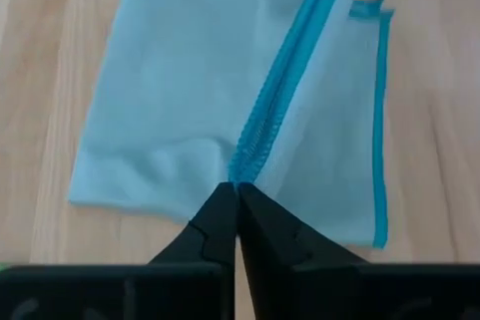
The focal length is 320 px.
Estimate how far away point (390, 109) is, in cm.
21.2
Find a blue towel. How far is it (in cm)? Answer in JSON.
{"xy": [239, 99], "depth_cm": 22.0}
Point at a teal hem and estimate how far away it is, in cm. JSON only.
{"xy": [380, 206], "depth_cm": 19.5}
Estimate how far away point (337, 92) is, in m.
0.217
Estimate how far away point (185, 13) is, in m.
0.241
